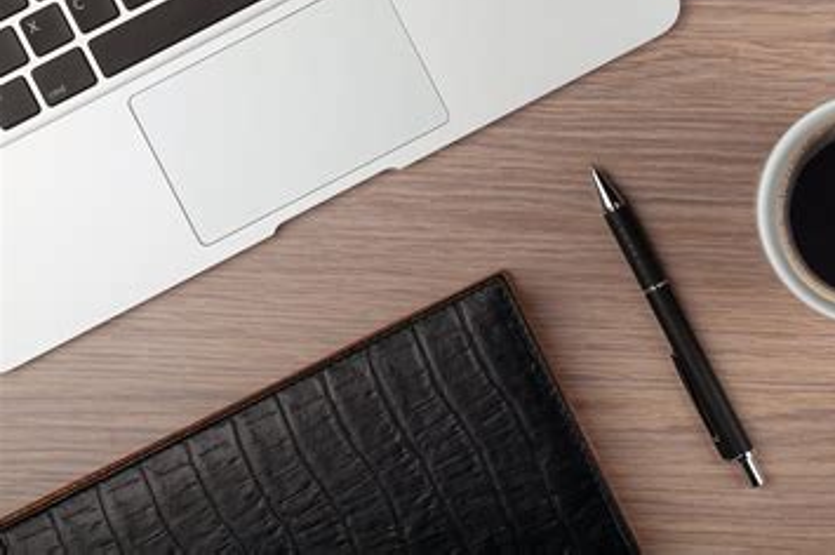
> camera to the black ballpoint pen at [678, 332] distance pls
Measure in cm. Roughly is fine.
It's roughly 73 cm from the lens.
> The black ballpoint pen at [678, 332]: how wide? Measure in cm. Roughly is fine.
Just about 1 cm.
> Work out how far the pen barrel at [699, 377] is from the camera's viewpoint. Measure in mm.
Approximately 736 mm.
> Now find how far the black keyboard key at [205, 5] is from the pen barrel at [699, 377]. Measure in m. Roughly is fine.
approx 0.24 m
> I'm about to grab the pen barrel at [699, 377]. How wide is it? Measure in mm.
About 12 mm, judging by the image.
